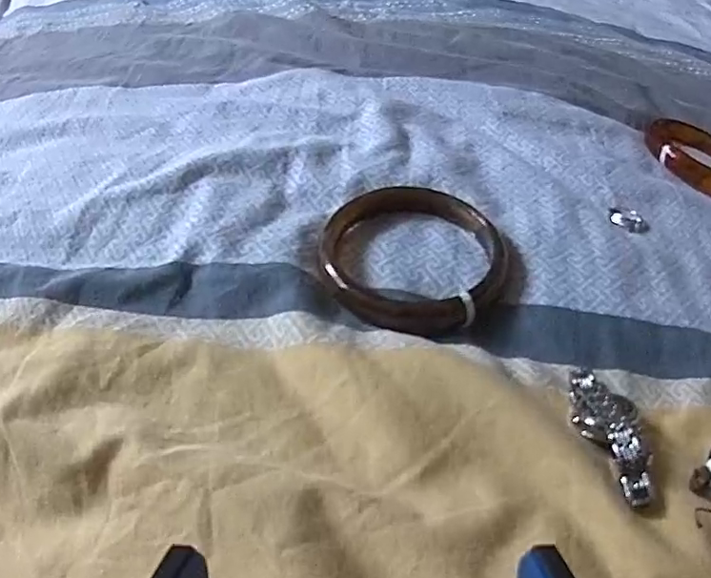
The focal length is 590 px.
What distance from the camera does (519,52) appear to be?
0.40 m

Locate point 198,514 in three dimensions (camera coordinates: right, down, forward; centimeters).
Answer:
(-4.6, 6.3, 15.4)

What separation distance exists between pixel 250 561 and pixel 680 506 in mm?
133

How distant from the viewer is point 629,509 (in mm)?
155

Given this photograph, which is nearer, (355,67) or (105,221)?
(105,221)

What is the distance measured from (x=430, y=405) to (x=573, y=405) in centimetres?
4.9

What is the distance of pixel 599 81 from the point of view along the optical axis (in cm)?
37.4

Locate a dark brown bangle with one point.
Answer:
[416, 270]

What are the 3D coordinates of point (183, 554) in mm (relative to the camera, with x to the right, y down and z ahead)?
(-34, 51, 103)

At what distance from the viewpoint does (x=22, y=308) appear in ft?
0.71

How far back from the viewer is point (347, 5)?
0.48m

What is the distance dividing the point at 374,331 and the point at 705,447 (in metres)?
0.13

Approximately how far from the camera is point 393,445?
17.3 centimetres

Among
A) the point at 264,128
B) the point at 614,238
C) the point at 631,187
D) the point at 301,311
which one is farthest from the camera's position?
the point at 264,128

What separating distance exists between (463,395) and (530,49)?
330 millimetres

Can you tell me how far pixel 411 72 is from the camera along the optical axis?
1.187ft

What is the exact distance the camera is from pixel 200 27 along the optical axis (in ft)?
1.46

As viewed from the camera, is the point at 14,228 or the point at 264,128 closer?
the point at 14,228
